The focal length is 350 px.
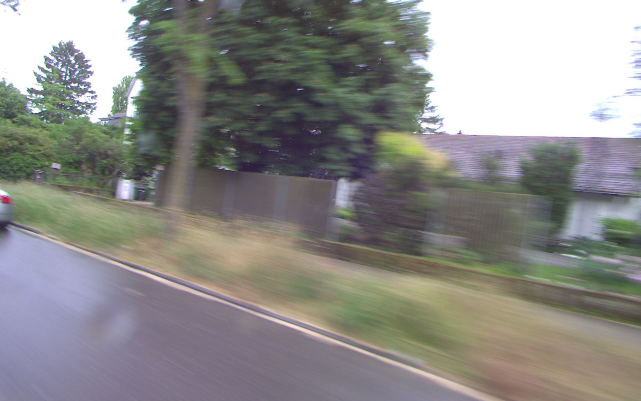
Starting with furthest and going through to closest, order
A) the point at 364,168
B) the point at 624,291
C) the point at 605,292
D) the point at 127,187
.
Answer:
the point at 127,187, the point at 364,168, the point at 624,291, the point at 605,292

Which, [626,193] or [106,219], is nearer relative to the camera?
[106,219]

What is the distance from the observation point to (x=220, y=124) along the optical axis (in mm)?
10084

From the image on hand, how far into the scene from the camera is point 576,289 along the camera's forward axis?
21.1ft

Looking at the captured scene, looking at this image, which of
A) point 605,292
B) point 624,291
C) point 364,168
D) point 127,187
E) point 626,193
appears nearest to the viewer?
point 605,292

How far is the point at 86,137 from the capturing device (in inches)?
839

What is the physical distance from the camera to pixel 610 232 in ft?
49.8

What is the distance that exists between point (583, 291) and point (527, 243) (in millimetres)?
1201

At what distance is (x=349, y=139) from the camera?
976 centimetres

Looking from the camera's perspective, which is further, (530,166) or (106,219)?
(530,166)

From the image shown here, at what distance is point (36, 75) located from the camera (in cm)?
5567

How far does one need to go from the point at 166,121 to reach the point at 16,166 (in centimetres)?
1695

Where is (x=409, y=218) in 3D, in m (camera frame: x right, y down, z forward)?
(2.11, 0.42, 8.34)

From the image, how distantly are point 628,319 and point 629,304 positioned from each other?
0.87 feet

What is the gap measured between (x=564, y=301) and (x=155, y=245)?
25.8ft

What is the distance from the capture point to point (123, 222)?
834 cm

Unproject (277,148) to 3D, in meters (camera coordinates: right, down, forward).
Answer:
(-1.44, -1.65, 11.63)

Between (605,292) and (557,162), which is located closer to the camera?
(605,292)

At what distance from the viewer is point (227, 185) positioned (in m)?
11.5

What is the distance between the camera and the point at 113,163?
22.8 metres

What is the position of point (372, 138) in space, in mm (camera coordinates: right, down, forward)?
(1689, -1945, 11469)

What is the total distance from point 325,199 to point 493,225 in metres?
4.25

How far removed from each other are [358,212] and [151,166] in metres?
10.1
